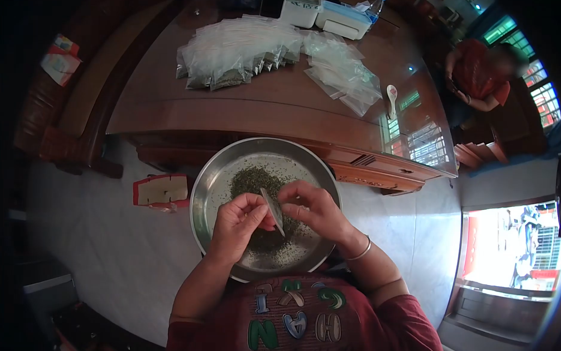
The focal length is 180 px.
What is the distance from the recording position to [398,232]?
0.963m

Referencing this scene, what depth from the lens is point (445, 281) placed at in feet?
3.109

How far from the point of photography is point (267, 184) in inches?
17.00

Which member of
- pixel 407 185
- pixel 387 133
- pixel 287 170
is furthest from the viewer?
pixel 387 133

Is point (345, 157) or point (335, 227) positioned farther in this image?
point (345, 157)

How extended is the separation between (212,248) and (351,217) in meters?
0.882

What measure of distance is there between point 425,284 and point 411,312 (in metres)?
1.368

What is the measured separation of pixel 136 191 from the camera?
584mm

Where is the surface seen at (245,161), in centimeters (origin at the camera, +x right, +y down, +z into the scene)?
(-8.8, -3.5, 45.6)

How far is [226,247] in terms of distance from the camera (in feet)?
0.736

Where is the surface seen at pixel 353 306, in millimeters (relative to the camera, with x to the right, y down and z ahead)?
(97, 174, 185)

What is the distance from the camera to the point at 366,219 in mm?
948

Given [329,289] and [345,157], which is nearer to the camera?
[329,289]

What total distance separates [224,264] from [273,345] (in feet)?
0.434

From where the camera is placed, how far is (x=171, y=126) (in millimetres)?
439

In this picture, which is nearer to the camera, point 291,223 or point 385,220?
point 291,223

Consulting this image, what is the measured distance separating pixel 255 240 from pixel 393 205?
3.200 feet

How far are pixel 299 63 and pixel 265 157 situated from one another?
1.006 ft

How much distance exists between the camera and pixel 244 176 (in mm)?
439

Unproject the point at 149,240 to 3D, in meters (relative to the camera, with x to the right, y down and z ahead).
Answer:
(-0.703, 0.319, 0.747)

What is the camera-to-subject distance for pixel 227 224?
0.762 ft

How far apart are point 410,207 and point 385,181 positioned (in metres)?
0.576

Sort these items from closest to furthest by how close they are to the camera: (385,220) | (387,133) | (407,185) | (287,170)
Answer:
(287,170) < (407,185) < (385,220) < (387,133)
